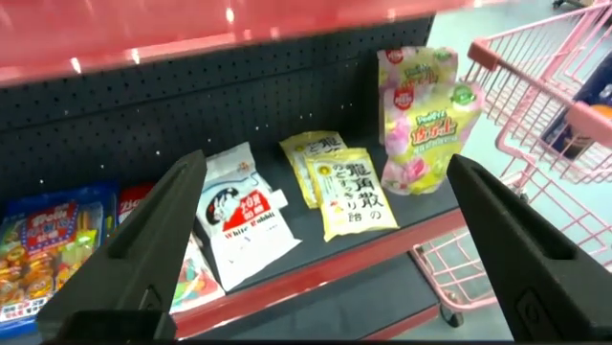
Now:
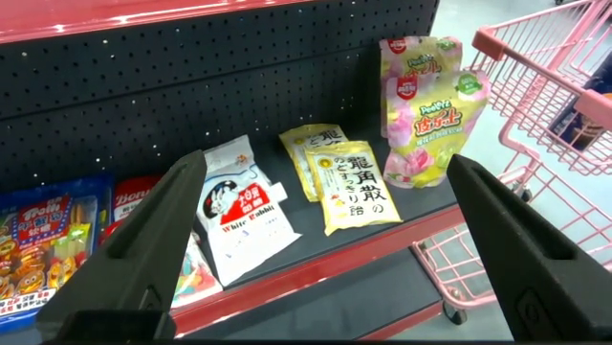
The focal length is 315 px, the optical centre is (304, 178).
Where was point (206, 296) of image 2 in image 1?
[208, 301]
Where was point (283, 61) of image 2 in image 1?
[284, 72]
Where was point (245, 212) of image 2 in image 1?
[246, 218]
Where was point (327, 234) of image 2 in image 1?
[326, 240]
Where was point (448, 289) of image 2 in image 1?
[445, 293]
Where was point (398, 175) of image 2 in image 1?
[395, 183]
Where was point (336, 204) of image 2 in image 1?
[334, 211]
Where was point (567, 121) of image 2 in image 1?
[558, 131]
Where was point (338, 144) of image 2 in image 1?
[338, 151]
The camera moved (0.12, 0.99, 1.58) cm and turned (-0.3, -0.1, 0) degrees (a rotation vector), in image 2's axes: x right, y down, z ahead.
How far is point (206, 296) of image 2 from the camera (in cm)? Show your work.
In image 1: (208, 301)
Lens distortion: small
Corrected for the turn = (208, 301) rotated by (0.3, 0.1, 0) degrees = (209, 299)
Shift in x = 209 − 206 = 3 px, too small to triangulate
Estimated depth ≈ 44.3 cm
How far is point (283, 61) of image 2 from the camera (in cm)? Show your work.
In image 1: (284, 72)
Lens distortion: small
Corrected for the turn = (284, 72) rotated by (0.3, 0.1, 0) degrees = (285, 70)
Shift in y = 70 − 61 = 9 px, too small to triangulate
Estimated depth ≈ 55.4 cm
